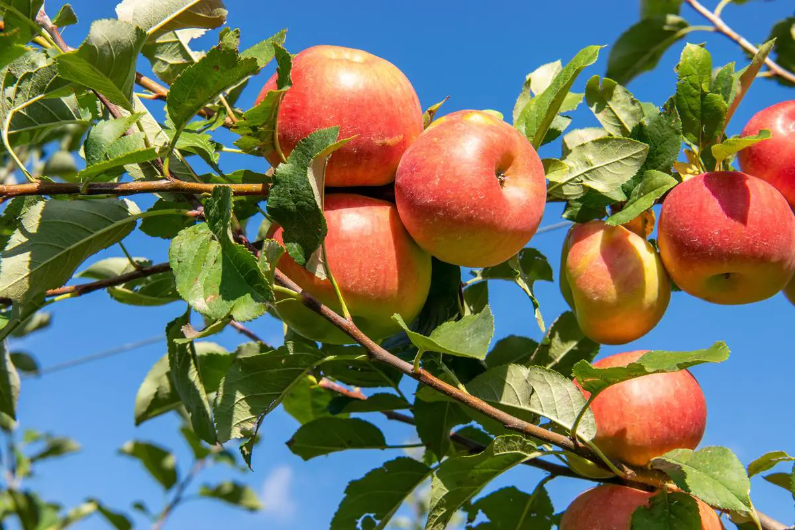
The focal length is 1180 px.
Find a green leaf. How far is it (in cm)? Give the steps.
Location: (647, 366)
Edge pixels: (577, 379), (728, 350)
Span in the image = sqrt((728 - 577)^2 + (379 - 350)^2) = 154 px
Physical span: about 7.4 cm
Distance = focal length * physical span / span in the image = 1180 * 7.4 / 154 = 56.7 cm
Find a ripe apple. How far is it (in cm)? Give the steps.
Location: (352, 110)
Edge pixels: (274, 75), (405, 150)
Span in the image = sqrt((405 - 274)^2 + (150 - 75)^2) = 151 px
Physical span: about 7.7 cm
Distance = focal length * physical span / span in the image = 1180 * 7.7 / 151 = 60.2 cm
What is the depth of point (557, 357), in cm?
75.5
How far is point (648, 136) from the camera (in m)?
0.681
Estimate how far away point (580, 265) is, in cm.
66.4
